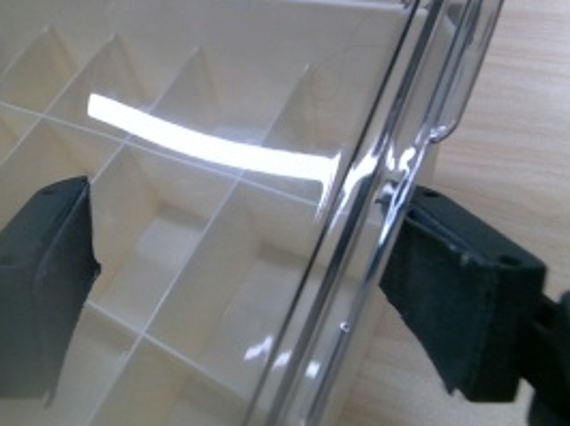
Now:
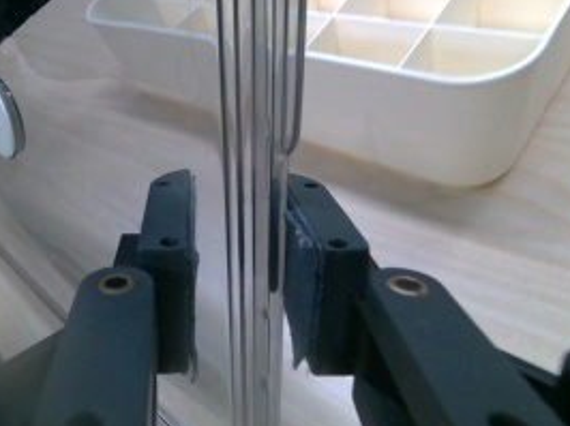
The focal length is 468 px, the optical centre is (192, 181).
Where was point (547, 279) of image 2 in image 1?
out of view
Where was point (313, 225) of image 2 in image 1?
on the gripper
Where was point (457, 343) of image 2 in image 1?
on the gripper
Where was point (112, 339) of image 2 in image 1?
on the gripper
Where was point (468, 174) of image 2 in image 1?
out of view
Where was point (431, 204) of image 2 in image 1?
out of view
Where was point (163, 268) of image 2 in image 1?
on the gripper
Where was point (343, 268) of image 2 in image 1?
on the gripper
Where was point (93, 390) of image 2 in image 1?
on the gripper
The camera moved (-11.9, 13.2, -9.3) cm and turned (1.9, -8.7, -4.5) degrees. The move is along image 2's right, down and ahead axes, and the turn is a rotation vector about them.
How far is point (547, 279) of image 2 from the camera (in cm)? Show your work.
In image 1: out of view, so can't triangulate
Estimated depth ~ 19.0 cm
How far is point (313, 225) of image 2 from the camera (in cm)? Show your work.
In image 1: it moves with the camera, so can't triangulate
Estimated depth ~ 8.2 cm
